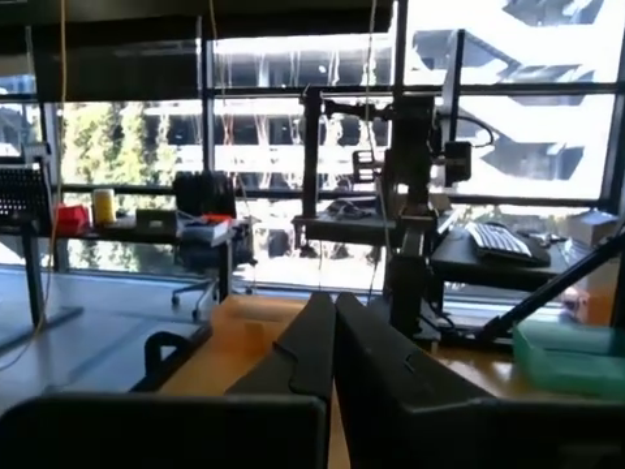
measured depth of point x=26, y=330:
2747 mm
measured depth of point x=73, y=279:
3894 mm
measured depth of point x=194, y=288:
3543 mm
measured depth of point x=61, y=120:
3512 mm
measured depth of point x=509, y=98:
3337 mm
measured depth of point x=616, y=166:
3332 mm
